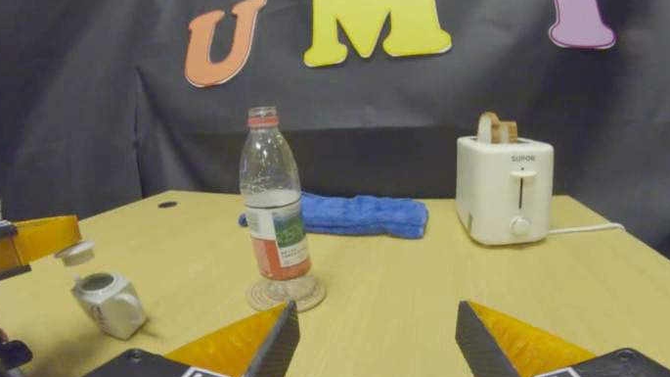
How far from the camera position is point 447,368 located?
0.21 m

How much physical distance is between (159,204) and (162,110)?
399mm

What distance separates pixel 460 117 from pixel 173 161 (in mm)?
941

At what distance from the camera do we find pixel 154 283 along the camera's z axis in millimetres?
383

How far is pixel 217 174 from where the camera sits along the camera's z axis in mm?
926

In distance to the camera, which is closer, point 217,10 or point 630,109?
point 630,109

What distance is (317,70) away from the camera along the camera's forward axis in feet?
2.35

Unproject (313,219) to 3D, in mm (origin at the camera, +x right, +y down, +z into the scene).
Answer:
(-40, 65, 576)

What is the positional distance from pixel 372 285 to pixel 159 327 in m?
0.27

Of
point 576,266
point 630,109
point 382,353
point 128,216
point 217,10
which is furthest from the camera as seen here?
point 217,10

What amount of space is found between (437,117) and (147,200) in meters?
0.89

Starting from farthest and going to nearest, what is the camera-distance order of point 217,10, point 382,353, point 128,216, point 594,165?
point 217,10, point 128,216, point 594,165, point 382,353

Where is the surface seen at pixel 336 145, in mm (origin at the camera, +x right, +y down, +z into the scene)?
(4, -112, 723)

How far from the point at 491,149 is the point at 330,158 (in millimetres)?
418

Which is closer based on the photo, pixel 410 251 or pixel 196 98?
pixel 410 251

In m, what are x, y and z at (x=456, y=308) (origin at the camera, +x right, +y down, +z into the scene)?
(0.125, 0.149, 0.297)

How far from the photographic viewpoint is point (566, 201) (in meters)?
0.54

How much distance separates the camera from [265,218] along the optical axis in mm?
330

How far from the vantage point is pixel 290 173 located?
0.33m

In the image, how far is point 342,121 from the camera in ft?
2.31

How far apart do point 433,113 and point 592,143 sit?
353 millimetres

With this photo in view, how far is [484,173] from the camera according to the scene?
40.3 centimetres

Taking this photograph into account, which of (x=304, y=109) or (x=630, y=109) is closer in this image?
(x=630, y=109)
